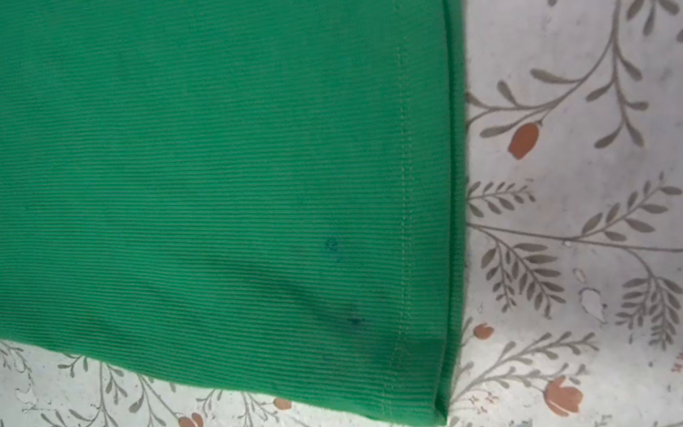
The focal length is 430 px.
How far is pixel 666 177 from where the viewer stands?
117 millimetres

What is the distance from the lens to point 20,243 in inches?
8.36

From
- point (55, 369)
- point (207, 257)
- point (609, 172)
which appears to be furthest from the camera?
point (55, 369)

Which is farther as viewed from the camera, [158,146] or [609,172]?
[158,146]

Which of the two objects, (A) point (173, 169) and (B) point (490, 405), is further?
(A) point (173, 169)

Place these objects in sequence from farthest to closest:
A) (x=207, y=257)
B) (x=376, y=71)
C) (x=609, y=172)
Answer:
(x=207, y=257), (x=376, y=71), (x=609, y=172)

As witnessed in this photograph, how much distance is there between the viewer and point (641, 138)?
11.9 cm

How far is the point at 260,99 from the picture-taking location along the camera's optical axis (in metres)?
0.161

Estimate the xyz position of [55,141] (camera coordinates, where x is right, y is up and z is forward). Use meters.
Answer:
(-0.117, 0.027, 0.196)

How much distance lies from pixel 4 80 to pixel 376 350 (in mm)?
191

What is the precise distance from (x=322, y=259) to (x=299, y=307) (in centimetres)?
2.0

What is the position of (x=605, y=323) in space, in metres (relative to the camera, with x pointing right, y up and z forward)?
(0.084, -0.033, 0.126)

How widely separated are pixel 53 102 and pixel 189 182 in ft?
0.232

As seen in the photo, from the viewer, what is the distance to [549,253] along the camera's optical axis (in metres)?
0.131

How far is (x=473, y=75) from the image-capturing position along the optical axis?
0.446 ft

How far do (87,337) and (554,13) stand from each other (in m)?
0.221

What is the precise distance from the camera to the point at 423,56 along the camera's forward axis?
14.0 cm

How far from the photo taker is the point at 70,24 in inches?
7.43

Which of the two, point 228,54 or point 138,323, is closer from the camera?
point 228,54

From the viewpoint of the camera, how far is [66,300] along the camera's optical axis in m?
0.207

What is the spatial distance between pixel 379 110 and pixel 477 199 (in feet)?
0.141

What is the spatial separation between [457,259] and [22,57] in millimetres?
195

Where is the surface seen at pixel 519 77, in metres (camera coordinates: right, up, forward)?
(0.056, 0.039, 0.131)
